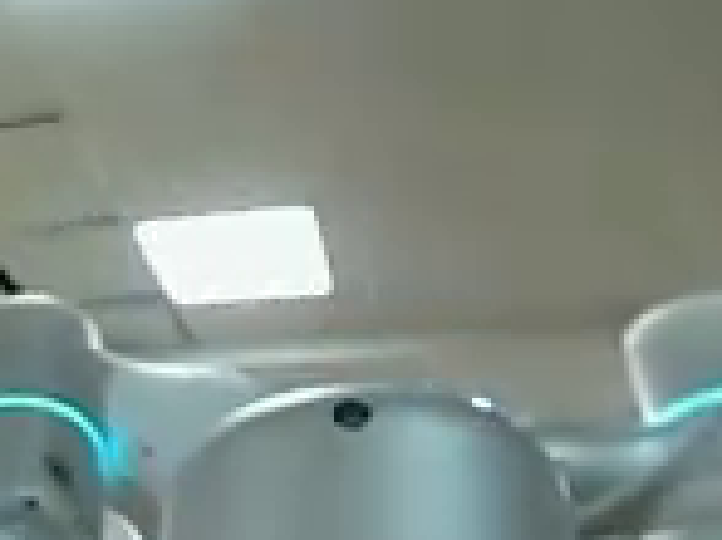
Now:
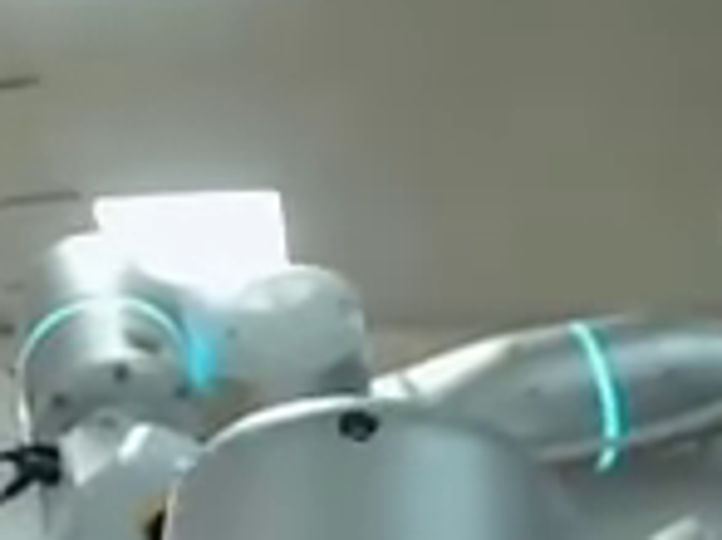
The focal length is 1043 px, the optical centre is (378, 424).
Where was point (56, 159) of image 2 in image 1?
[93, 187]
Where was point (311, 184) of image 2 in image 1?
[343, 197]
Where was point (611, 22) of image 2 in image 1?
[618, 27]
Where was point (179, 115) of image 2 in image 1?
[206, 139]
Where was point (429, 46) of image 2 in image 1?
[441, 61]
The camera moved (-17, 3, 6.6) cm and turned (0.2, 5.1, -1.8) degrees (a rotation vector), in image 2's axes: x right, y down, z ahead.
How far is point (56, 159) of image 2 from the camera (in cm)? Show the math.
In image 1: (93, 187)
Lens distortion: too large to triangulate
Depth: about 291.7 cm
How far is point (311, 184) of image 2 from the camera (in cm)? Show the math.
In image 1: (343, 197)
Lens distortion: small
With the camera's turn undone = (343, 197) rotated by (-0.2, -5.1, 1.8) degrees = (257, 197)
Disparity in x = 257 - 311 = -54 px
Pixels from centre = 257 - 378 = -121 px
Depth = (focal length * move right - pixels from centre * move ahead) / disparity = (1043 * (-17) - (-121) * 6.6) / (-54) = (-17731 - (-798.6)) / (-54) = -16932.4 / (-54) = 313.6 cm
